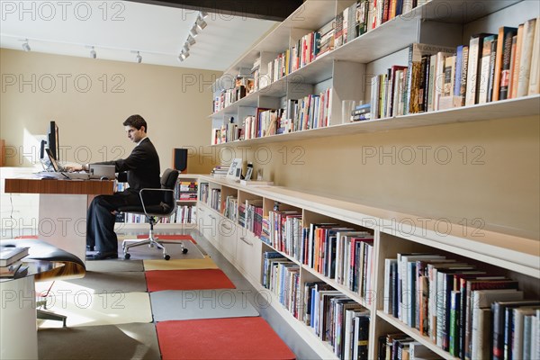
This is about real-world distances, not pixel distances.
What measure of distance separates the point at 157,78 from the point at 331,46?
16.7 ft

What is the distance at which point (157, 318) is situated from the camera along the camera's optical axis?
9.20ft

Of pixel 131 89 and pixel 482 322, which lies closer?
pixel 482 322

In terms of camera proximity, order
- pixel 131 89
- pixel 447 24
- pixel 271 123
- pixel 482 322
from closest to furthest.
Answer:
pixel 482 322, pixel 447 24, pixel 271 123, pixel 131 89

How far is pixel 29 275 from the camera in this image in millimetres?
1814

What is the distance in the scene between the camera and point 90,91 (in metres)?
6.88

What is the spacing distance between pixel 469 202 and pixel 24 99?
264 inches

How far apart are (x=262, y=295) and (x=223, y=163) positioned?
388 cm

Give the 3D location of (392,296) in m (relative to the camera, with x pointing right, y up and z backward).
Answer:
(0.52, -0.49, -1.78)

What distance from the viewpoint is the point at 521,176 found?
1693 mm

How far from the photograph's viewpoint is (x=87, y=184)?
10.4 ft

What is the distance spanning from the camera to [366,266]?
200cm

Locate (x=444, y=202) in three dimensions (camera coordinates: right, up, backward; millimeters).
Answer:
(869, -114, -2104)

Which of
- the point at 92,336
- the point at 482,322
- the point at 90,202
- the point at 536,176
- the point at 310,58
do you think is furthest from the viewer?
the point at 90,202

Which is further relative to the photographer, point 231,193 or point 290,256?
point 231,193

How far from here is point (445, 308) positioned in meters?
1.48

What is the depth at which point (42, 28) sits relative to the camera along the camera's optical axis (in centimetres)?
546

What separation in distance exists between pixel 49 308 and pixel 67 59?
199 inches

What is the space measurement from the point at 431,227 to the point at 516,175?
0.43 metres

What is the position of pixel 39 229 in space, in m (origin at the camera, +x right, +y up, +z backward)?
(-1.86, -0.40, -3.39)

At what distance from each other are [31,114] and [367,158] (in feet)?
19.1

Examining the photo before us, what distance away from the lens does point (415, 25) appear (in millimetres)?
2039

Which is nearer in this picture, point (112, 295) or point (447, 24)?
point (447, 24)
